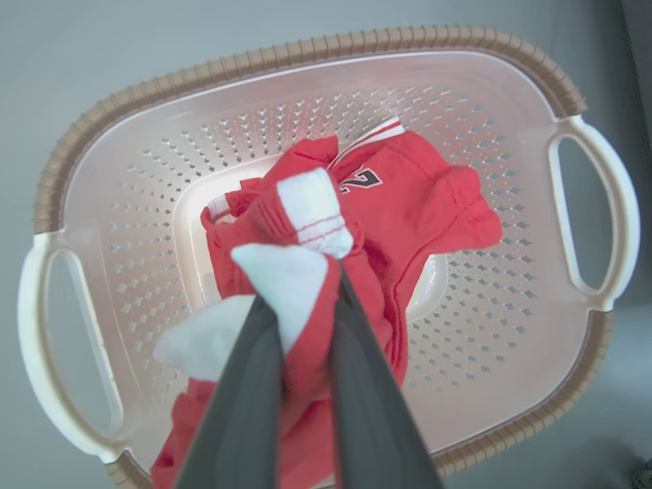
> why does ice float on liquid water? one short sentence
Ice is less dense than liquid water.
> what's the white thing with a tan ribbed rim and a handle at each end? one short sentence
It's a plastic laundry basket.
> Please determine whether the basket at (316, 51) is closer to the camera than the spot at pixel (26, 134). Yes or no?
Yes.
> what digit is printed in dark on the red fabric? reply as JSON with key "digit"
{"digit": 2}
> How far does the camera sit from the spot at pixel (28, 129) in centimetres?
It's about 30.4 cm away.
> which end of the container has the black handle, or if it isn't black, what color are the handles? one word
White
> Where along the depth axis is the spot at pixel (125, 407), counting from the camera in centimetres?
Close to 17.1 cm.
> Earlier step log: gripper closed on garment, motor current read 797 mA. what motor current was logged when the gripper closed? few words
797 mA
